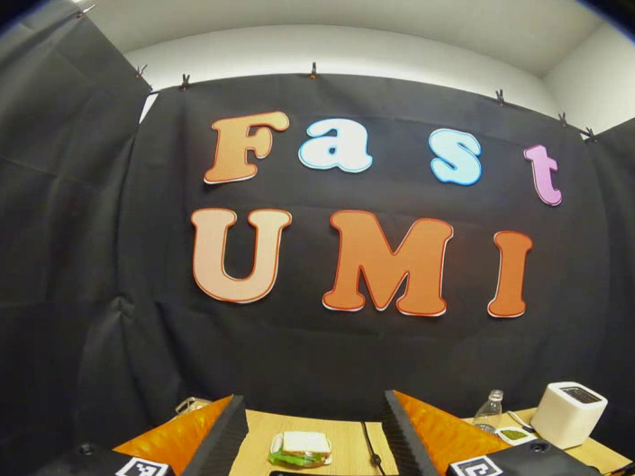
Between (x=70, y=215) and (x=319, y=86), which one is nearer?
(x=70, y=215)

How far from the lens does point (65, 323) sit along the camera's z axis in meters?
0.496

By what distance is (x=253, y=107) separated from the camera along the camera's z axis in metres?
0.927

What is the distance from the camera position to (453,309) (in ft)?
2.442

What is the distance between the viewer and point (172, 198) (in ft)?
2.892

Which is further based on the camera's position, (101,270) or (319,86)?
(319,86)

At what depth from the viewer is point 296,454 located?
42.4cm

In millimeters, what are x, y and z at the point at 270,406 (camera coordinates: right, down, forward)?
(-144, 593, 747)

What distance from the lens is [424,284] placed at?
756mm

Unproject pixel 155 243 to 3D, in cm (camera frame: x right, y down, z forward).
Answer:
(-53.2, 0.8, 84.3)

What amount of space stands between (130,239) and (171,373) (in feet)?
1.733

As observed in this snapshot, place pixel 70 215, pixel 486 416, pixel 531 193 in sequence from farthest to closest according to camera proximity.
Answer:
1. pixel 531 193
2. pixel 70 215
3. pixel 486 416

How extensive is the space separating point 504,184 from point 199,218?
3.215ft

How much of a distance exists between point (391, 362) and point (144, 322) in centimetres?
77.2

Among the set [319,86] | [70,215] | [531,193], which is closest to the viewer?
[70,215]

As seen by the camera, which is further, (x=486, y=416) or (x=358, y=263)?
(x=358, y=263)

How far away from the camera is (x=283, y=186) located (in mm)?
843

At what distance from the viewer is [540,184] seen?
2.475 feet

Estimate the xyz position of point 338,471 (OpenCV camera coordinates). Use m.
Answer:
(0.050, 0.534, 0.397)

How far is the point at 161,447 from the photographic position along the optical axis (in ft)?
0.224

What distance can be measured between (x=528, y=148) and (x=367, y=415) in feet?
3.818

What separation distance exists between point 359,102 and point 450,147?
0.346 meters

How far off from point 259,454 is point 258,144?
3.241 feet
